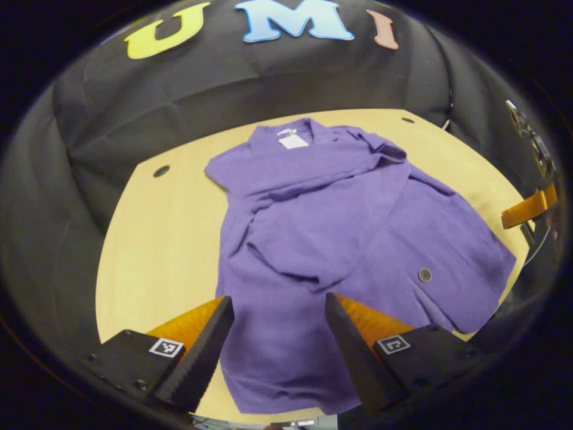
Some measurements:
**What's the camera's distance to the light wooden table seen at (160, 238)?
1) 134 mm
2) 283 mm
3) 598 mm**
2

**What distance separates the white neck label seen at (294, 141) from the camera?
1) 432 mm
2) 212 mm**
1

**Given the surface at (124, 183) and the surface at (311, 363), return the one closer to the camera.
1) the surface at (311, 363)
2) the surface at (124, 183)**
1

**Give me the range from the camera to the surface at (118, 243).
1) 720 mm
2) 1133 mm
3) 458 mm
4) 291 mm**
4

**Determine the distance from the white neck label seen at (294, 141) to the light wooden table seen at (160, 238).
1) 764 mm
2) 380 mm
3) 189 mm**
2

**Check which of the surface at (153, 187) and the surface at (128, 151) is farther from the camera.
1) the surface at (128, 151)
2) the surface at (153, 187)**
1

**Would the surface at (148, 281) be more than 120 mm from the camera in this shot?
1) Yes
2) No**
1

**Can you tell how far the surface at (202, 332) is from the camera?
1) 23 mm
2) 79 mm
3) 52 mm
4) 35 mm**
2

